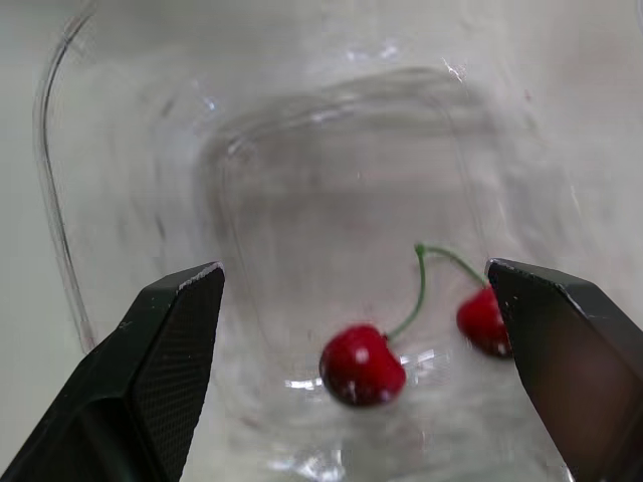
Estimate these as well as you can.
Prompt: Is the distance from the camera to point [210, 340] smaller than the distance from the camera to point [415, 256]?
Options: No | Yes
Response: Yes

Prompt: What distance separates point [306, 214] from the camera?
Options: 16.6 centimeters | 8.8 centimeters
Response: 16.6 centimeters

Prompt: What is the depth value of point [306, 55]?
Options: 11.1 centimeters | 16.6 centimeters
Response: 16.6 centimeters

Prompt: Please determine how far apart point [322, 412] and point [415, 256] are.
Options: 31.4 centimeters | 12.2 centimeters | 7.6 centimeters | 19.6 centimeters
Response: 7.6 centimeters

